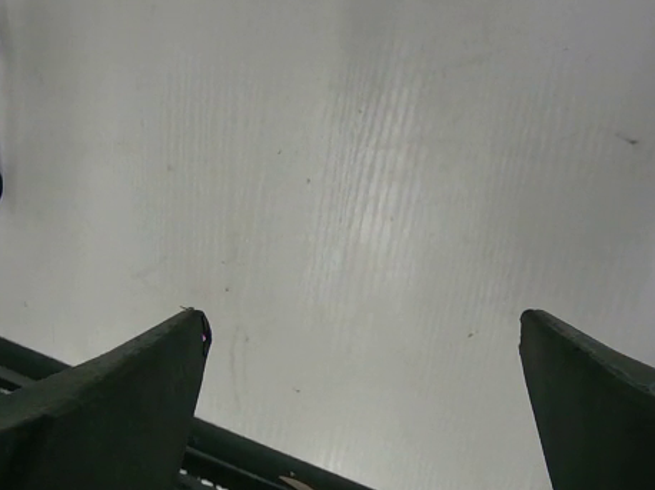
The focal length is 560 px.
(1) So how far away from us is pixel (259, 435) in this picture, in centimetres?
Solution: The camera is 32.8cm from pixel (259, 435).
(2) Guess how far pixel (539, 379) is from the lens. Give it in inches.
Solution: Close to 5.1in.
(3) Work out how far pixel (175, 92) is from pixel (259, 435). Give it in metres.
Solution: roughly 0.198m
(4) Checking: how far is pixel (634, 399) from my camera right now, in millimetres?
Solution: Around 84mm.
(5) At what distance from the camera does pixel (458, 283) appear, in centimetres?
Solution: I'd say 25.5cm.
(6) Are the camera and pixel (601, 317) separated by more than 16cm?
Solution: yes
